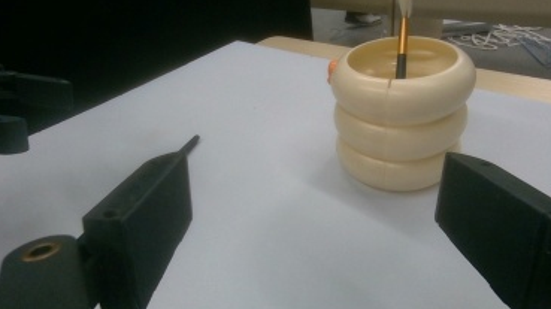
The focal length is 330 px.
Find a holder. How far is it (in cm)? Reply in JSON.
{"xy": [400, 114], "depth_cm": 21.3}
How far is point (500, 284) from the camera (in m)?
0.074
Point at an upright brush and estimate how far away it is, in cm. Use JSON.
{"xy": [402, 30], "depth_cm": 26.4}
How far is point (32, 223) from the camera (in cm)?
30.3
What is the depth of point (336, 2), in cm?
184.0
